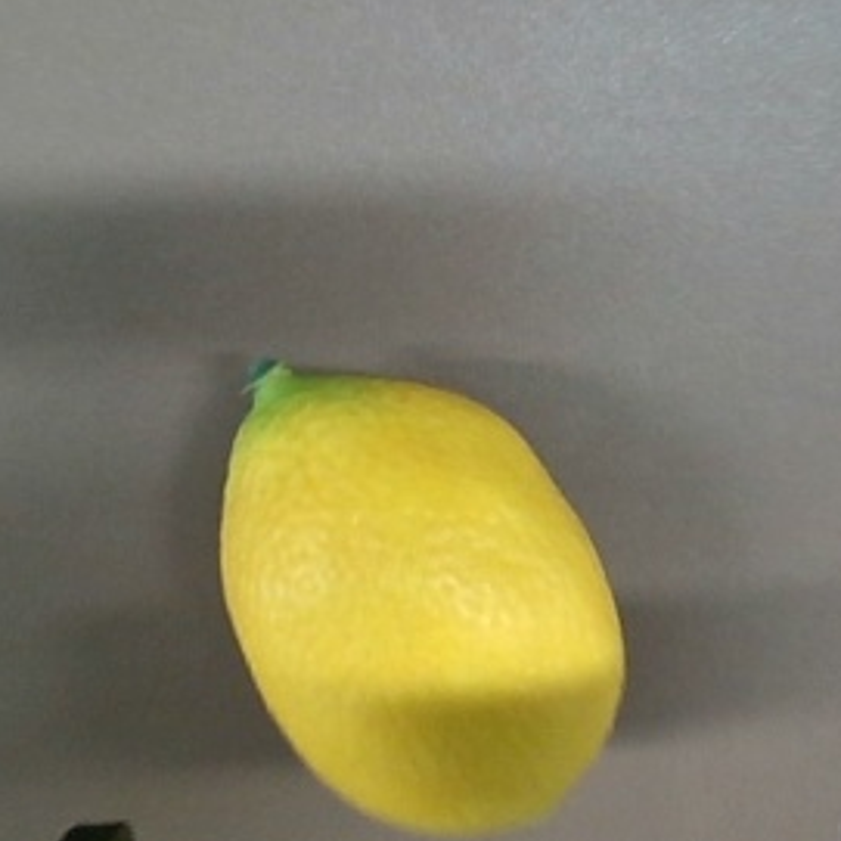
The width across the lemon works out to 2.6in.
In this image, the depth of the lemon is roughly 7.3in.
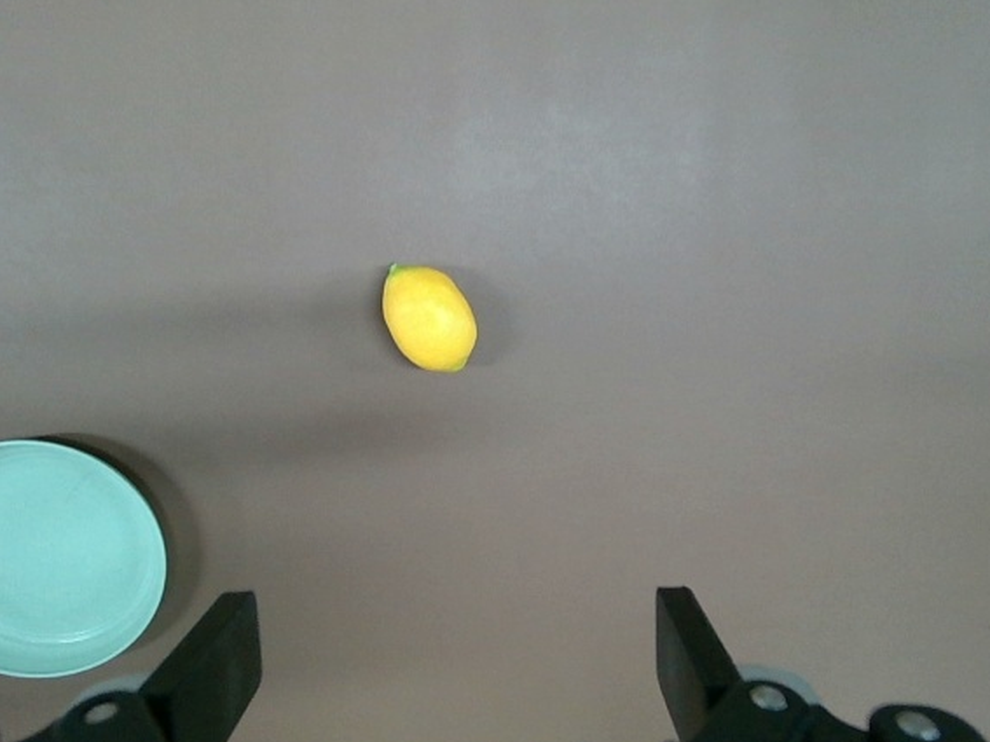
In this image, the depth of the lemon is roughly 19.3in.
